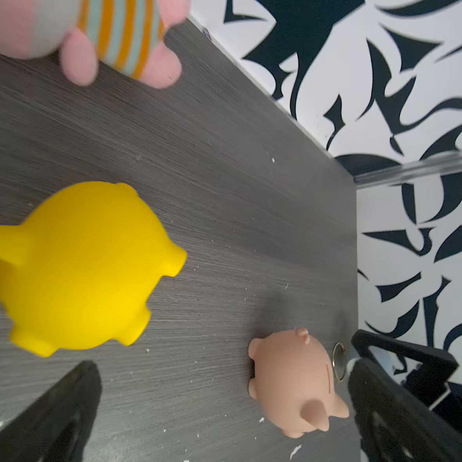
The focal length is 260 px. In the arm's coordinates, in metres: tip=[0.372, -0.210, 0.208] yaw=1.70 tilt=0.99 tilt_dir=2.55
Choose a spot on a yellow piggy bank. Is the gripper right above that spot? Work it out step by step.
Yellow piggy bank: pixel (85, 259)
Going straight down, the gripper lands at: (110, 339)
Error right in the picture ≈ -0.021 m
Error up in the picture ≈ 0.044 m
Picture right, in the arm's axes = (cos(yaw), sin(yaw)) = (cos(1.70), sin(1.70)) = (-0.129, 0.992)
Picture up, in the arm's axes = (-sin(yaw), cos(yaw)) = (-0.992, -0.129)
Move = error right · picture right + error up · picture up = -0.021 · (-0.129, 0.992) + 0.044 · (-0.992, -0.129) = (-0.041, -0.027) m
Target = tip + move = (0.372, -0.210) + (-0.041, -0.027) = (0.331, -0.237) m
Length of the move = √((-0.041)² + (-0.027)²) = 0.049 m
Lined up (within 0.02 m)? 0.049 ≥ 0.02, so no
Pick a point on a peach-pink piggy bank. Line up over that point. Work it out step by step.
Peach-pink piggy bank: pixel (292, 390)
Going straight down, the gripper lands at: (110, 339)
Error right in the picture ≈ 0.231 m
Error up in the picture ≈ -0.084 m
Picture right, in the arm's axes = (cos(yaw), sin(yaw)) = (cos(1.70), sin(1.70)) = (-0.129, 0.992)
Picture up, in the arm's axes = (-sin(yaw), cos(yaw)) = (-0.992, -0.129)
Move = error right · picture right + error up · picture up = 0.231 · (-0.129, 0.992) + (-0.084) · (-0.992, -0.129) = (0.054, 0.240) m
Target = tip + move = (0.372, -0.210) + (0.054, 0.240) = (0.426, 0.030) m
Length of the move = √(0.054² + 0.240²) = 0.246 m
Lined up already (within 0.02 m)? 0.246 ≥ 0.02, so no
